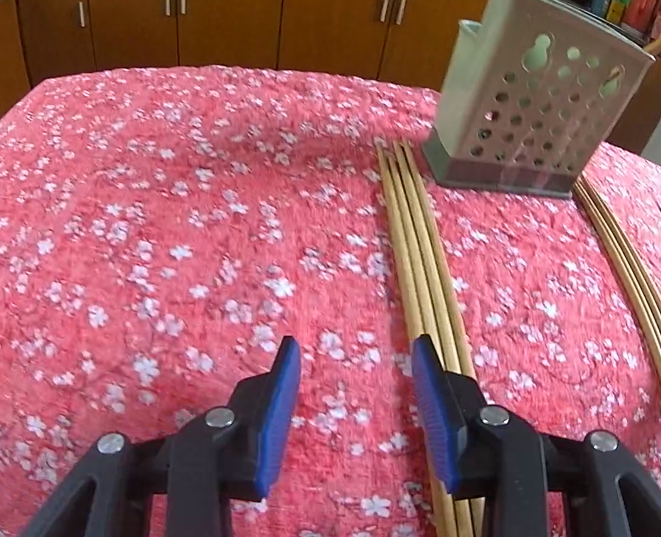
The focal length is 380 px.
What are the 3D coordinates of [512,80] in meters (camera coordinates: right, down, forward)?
(0.106, -0.112, 0.182)

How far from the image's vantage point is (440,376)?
0.315 feet

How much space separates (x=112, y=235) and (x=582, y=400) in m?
0.268

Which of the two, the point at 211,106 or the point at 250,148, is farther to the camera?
the point at 211,106

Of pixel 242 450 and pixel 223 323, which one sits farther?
pixel 223 323

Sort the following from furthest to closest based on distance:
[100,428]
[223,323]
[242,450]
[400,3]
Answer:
[400,3] > [223,323] > [100,428] > [242,450]

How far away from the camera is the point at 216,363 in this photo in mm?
150

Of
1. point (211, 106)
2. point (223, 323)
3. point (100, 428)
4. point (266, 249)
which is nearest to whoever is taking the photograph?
point (100, 428)

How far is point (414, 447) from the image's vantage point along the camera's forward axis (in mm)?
136

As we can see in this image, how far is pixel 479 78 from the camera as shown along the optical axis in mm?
185

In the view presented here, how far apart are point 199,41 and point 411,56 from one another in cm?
78.7

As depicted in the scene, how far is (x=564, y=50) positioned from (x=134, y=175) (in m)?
0.281

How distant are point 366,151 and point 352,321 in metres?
0.144

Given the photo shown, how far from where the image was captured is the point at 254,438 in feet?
0.251

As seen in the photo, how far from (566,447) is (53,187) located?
300 millimetres

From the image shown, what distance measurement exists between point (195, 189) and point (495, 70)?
192 millimetres

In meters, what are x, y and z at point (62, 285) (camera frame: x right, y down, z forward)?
(-0.142, 0.010, 0.161)

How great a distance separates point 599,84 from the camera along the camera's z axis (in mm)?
177

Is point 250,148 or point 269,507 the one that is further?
point 250,148

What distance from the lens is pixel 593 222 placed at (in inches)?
9.76

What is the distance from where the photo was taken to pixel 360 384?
0.152 m

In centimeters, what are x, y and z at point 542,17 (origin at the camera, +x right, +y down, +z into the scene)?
(11.2, -13.6, 14.5)

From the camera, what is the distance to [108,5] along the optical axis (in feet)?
3.076
